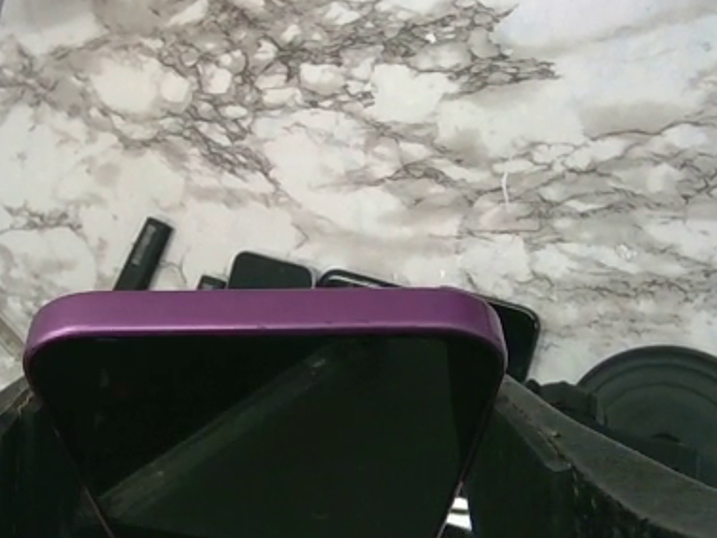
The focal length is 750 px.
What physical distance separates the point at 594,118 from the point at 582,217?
0.06 metres

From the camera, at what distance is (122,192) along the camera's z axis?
0.60 metres

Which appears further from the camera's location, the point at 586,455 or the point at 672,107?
the point at 672,107

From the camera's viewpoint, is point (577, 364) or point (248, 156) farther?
point (248, 156)

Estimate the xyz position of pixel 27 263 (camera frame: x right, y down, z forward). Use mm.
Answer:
(-293, -5, 639)

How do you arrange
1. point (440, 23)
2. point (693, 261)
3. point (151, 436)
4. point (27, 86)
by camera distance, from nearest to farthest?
point (151, 436) → point (693, 261) → point (440, 23) → point (27, 86)

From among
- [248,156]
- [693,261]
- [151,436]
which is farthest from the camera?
[248,156]

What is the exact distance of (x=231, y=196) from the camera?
0.56 meters

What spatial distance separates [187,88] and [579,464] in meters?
0.55

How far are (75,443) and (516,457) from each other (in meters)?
0.07

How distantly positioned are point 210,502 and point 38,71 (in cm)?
64.2

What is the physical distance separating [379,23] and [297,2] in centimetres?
7.4

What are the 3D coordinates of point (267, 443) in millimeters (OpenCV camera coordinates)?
(-15, 29, 122)

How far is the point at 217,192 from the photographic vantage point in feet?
1.85

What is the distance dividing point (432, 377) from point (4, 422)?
0.205 feet

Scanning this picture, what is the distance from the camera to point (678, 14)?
0.45 meters

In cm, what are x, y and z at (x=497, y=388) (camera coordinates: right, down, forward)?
(2.1, 1.9, 11.7)

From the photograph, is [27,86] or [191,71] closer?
[191,71]

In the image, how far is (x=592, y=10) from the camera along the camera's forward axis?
466 millimetres

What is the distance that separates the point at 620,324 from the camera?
43.0 centimetres

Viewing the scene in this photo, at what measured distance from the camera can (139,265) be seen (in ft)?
1.86

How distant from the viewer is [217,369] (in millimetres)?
107

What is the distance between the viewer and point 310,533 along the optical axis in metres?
0.15
